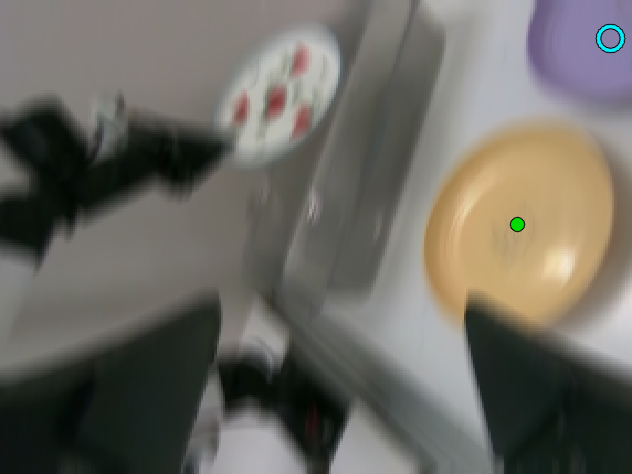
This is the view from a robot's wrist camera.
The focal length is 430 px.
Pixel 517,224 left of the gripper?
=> No
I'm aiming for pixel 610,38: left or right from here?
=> Right
